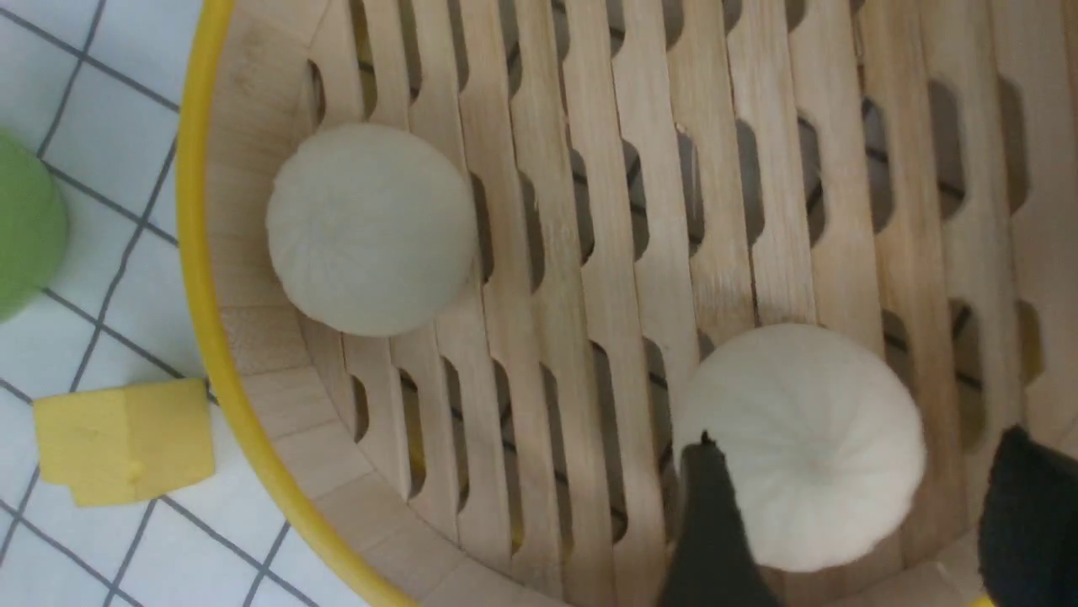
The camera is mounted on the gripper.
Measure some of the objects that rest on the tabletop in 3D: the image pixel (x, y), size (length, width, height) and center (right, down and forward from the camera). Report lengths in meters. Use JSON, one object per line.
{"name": "yellow block", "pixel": [141, 442], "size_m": [0.038, 0.035, 0.038], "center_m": [-0.132, 0.044, 0.254]}

